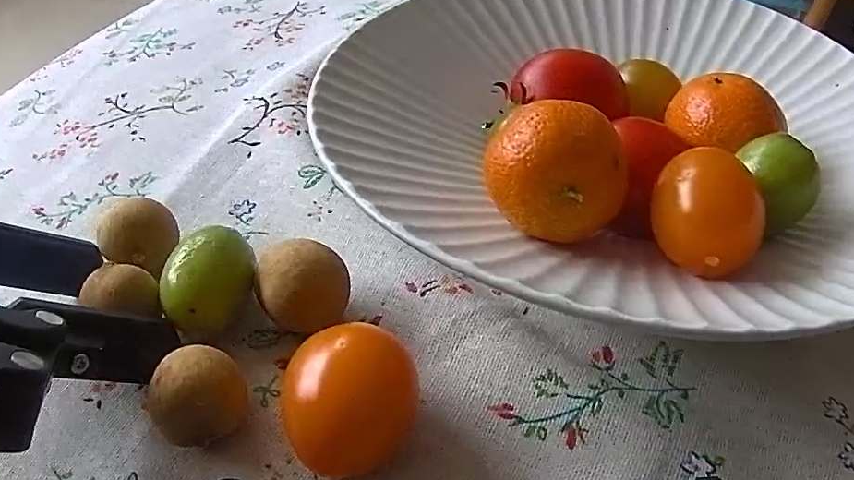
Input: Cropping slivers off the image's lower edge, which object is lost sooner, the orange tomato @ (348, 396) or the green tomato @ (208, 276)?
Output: the orange tomato
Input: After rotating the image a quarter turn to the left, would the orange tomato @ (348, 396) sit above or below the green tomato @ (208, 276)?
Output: above
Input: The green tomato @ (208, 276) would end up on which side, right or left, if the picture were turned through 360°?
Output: left
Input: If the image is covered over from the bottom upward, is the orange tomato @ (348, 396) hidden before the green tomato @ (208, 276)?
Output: yes
